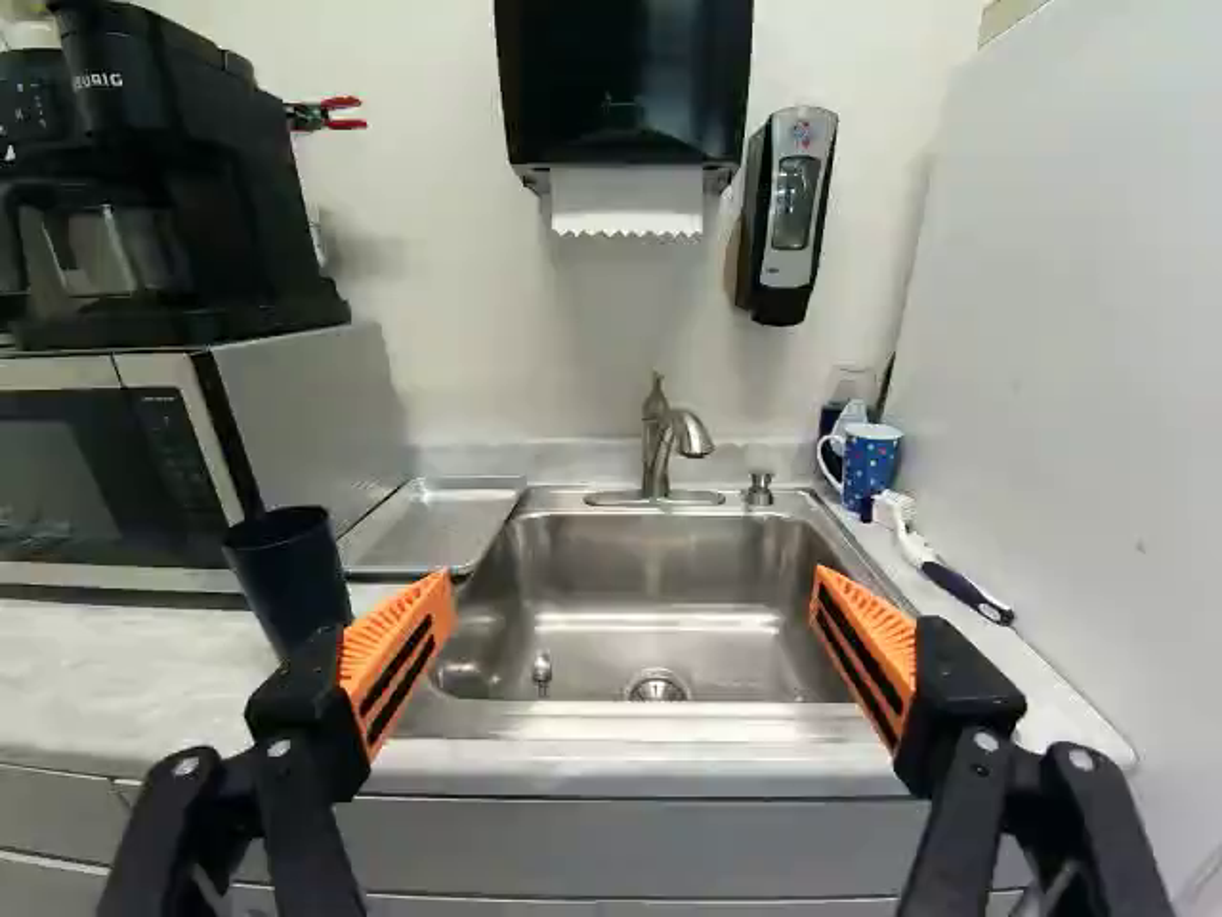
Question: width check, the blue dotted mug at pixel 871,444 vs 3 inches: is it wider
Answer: yes

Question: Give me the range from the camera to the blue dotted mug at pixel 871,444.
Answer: 29.3 inches

